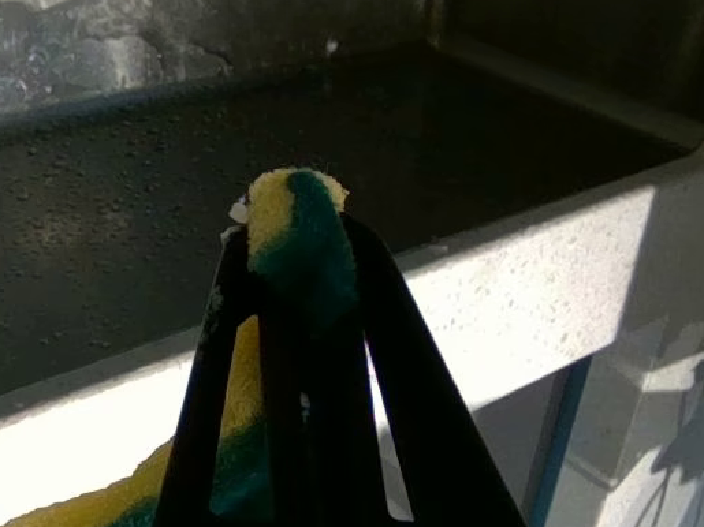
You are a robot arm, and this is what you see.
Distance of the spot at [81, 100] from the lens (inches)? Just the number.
18.9
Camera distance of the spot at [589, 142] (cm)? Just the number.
53.1
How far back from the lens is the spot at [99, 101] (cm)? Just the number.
48.8
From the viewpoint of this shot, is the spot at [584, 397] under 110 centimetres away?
yes
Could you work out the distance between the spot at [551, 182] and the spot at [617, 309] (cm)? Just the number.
9.6
